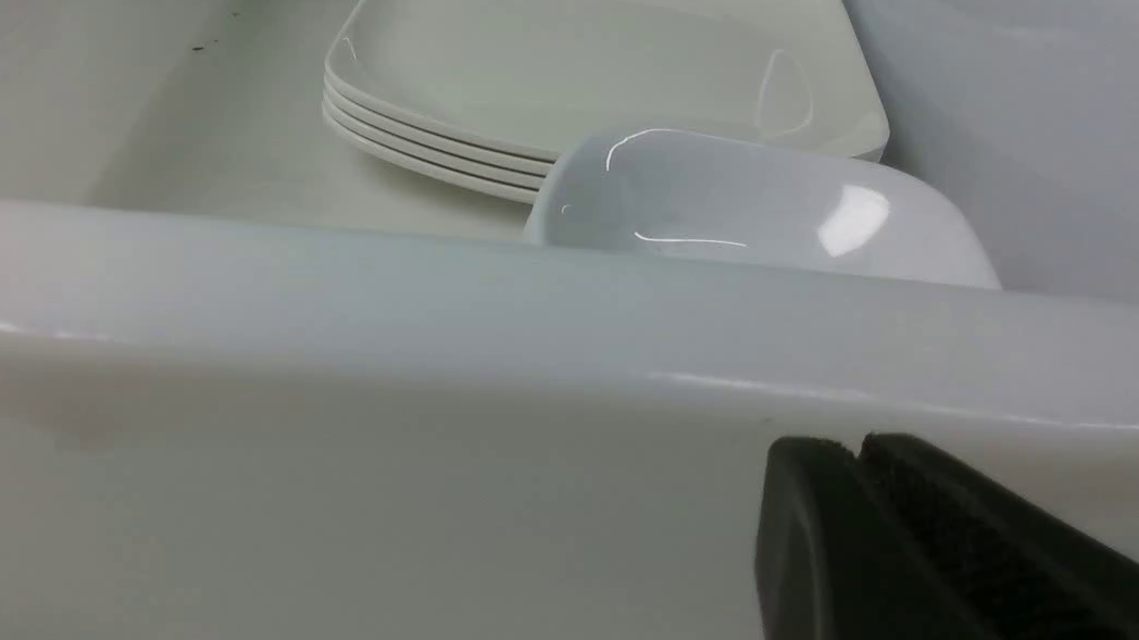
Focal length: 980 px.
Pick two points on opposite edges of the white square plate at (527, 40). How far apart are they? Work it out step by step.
Real size ≈ 23.0 cm
Edge pixels: (346, 22), (872, 81)
Size in pixels = √((872 − 346)² + (81 − 22)²) = 529 px
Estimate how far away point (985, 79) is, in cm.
36.2
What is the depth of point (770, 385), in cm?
12.6
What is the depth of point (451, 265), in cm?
14.1
